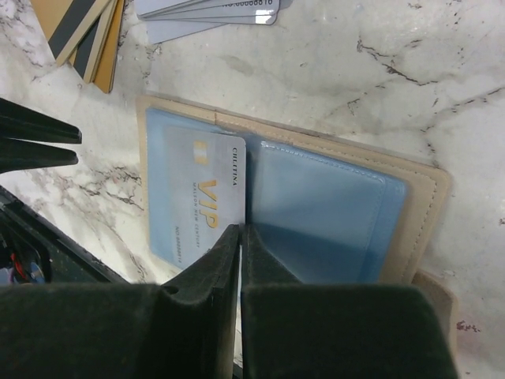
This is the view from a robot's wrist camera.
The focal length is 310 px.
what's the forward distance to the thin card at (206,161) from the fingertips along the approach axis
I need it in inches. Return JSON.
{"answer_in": 1.1}
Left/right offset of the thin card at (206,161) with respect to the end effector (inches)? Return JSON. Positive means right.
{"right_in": -0.7}
